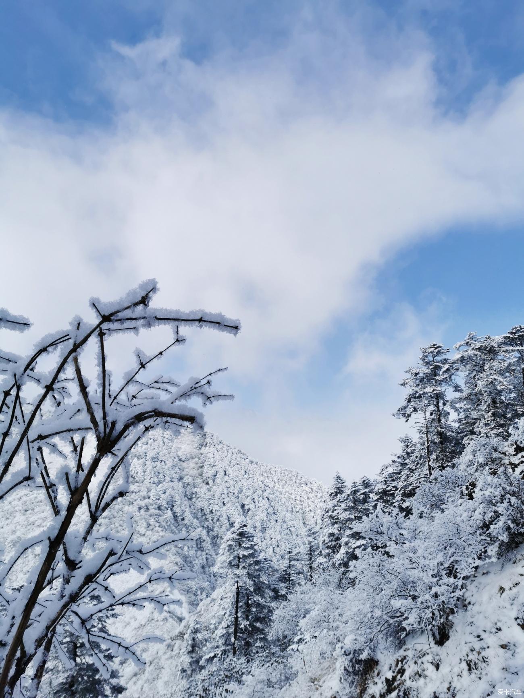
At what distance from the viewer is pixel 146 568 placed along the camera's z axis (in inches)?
86.3

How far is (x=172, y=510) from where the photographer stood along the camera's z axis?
62.2 meters

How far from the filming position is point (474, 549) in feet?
26.1

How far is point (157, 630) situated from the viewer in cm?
3117

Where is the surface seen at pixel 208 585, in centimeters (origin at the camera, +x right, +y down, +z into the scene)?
(-684, 3029, 4406)

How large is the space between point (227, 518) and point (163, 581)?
7567 cm

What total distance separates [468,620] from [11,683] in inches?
377

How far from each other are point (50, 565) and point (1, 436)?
1.35 metres

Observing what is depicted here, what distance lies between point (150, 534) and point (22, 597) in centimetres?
5553

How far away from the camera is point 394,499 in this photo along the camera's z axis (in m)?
20.2

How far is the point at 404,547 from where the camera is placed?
863 centimetres

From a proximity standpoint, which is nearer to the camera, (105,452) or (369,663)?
(105,452)

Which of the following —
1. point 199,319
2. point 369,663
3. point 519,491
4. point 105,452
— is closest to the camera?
point 105,452

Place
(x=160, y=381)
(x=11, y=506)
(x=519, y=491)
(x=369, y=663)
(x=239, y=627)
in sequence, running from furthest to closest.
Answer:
(x=11, y=506), (x=239, y=627), (x=369, y=663), (x=519, y=491), (x=160, y=381)

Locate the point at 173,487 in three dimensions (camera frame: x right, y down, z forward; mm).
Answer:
(-17735, 27922, 69312)

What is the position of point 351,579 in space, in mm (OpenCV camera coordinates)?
(4238, 10914, 16266)

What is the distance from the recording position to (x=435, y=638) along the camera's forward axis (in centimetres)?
785

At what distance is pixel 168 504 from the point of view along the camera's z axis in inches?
2462

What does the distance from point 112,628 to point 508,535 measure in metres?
39.4

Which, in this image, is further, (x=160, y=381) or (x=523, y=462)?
(x=523, y=462)

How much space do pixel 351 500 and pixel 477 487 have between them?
1166 cm

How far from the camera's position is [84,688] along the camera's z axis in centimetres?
1614

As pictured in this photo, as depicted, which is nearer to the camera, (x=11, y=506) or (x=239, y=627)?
(x=239, y=627)
